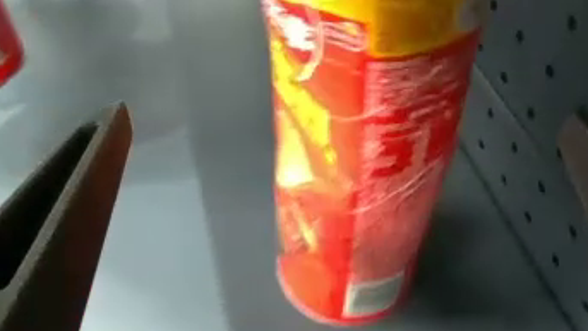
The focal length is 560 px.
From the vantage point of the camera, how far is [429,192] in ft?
0.66

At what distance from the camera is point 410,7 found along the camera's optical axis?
13.3 centimetres

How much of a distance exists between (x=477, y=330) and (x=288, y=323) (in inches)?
3.71

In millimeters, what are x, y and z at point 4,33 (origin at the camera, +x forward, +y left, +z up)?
(280, 144, 66)

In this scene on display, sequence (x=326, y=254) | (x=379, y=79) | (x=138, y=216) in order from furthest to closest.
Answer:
(x=138, y=216), (x=326, y=254), (x=379, y=79)

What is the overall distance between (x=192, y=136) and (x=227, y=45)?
9.1 cm

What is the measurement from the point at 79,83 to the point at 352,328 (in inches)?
9.86

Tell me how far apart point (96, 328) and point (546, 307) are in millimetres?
226

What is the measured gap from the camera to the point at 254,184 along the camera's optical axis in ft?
1.10

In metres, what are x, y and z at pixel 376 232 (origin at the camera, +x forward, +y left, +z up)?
(0.211, -0.031, -0.025)

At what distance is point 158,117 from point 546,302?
253mm

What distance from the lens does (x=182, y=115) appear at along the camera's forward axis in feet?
1.21

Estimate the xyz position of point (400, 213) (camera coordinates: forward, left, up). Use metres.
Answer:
(0.203, -0.039, -0.017)

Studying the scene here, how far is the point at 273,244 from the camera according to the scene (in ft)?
1.03

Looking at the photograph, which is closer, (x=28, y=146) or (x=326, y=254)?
(x=326, y=254)

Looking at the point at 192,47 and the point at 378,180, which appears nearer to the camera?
the point at 378,180

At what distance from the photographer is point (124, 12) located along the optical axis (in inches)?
17.35

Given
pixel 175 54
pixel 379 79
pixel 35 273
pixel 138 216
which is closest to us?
pixel 35 273

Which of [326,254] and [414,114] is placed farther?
[326,254]

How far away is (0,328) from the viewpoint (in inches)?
2.84

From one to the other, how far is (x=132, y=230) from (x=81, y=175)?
227mm

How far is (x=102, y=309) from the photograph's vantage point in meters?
0.29

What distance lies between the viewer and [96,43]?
41.9 cm
